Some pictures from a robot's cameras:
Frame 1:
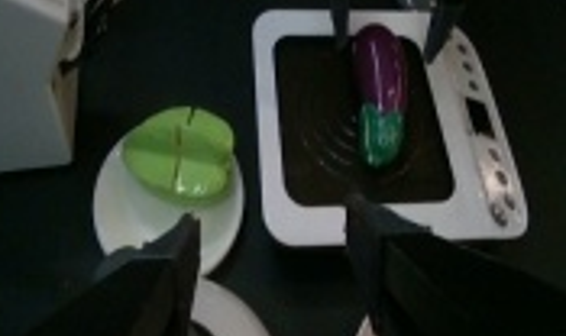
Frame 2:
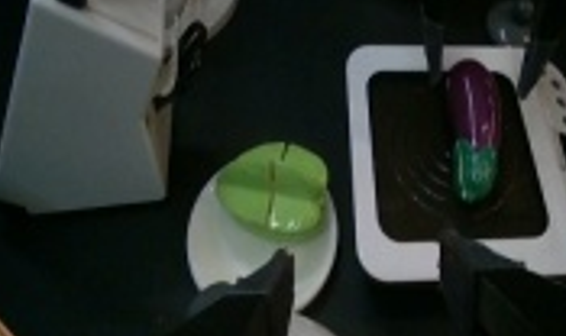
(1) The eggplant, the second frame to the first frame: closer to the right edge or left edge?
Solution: Left edge
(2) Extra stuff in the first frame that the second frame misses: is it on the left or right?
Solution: Right
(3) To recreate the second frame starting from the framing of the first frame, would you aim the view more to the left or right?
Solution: Left
